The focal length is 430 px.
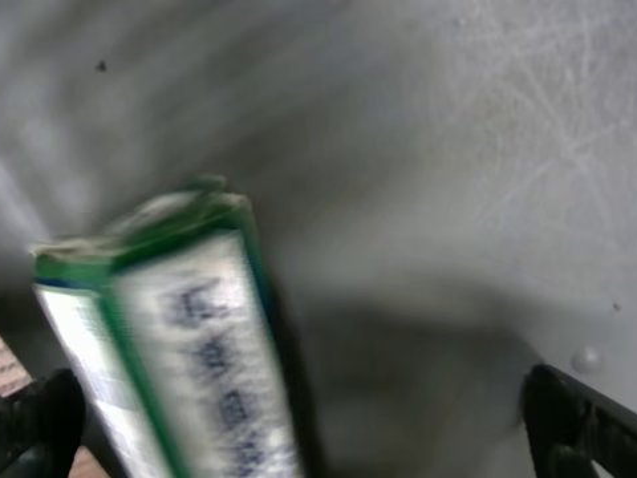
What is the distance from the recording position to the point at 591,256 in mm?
88

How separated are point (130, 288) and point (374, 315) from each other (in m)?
0.054

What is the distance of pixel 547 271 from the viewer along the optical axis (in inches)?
3.57

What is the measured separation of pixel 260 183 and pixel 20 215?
0.064 m

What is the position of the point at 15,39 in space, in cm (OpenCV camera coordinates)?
(-6.7, -4.4, 9.2)

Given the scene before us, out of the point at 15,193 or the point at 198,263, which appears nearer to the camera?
the point at 198,263

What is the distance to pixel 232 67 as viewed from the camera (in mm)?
87

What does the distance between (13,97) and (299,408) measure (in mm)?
102

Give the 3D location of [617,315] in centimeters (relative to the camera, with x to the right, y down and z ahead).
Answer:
(6.3, 1.6, 9.1)

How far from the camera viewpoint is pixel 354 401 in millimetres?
109

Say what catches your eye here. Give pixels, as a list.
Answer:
- blurred green-and-white box (185, 345)

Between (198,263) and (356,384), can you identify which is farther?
(356,384)

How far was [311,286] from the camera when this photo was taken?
100 millimetres

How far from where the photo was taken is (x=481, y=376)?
0.332 ft

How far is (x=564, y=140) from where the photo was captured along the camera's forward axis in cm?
8.2

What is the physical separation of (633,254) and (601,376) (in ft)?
0.094

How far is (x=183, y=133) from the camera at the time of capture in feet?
0.305
